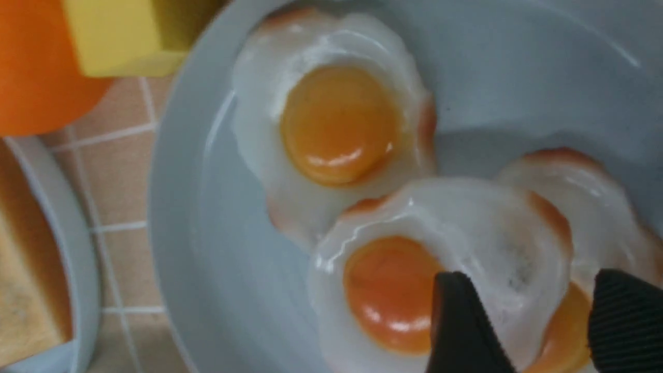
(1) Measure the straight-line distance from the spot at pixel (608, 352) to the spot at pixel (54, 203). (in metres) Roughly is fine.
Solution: ~0.20 meters
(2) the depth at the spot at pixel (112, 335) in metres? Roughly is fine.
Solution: ~0.23 meters
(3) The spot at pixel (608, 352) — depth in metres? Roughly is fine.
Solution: ~0.10 meters
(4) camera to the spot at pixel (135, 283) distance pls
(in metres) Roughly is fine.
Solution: ~0.21 meters
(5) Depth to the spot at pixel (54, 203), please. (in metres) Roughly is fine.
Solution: ~0.20 meters
